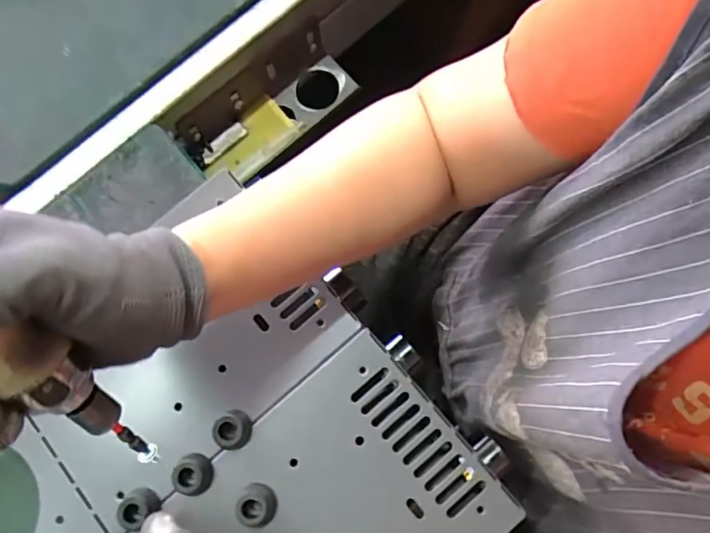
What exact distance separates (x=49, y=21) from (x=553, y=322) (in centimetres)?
43.0

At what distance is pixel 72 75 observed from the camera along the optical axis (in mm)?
413

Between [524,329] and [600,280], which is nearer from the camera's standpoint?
[600,280]

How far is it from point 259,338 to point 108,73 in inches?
9.49

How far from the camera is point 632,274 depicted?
23.7cm

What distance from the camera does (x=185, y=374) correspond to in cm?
35.1

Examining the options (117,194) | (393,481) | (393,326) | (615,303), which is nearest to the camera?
(615,303)

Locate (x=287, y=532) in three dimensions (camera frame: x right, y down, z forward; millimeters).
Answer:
(-42, 163, 330)

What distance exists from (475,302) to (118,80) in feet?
1.062

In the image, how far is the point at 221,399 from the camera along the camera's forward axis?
34.8 centimetres

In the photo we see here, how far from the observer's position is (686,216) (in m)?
0.207

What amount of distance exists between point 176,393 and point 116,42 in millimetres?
272

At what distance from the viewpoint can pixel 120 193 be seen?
395 mm

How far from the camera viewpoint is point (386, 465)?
0.335 m

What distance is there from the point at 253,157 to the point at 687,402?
0.365 meters

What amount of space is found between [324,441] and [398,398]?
5.4cm

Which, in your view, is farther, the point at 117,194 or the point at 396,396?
the point at 117,194

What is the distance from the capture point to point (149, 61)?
1.347 feet

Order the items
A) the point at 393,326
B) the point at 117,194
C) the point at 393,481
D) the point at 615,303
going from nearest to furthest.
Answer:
1. the point at 615,303
2. the point at 393,481
3. the point at 117,194
4. the point at 393,326

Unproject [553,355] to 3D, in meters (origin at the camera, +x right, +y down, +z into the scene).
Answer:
(0.110, 0.049, 0.298)

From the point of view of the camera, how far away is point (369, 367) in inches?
13.66

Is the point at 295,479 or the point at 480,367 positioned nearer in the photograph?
the point at 295,479

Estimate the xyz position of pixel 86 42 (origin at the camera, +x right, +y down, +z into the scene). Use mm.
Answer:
(-207, -173, 414)
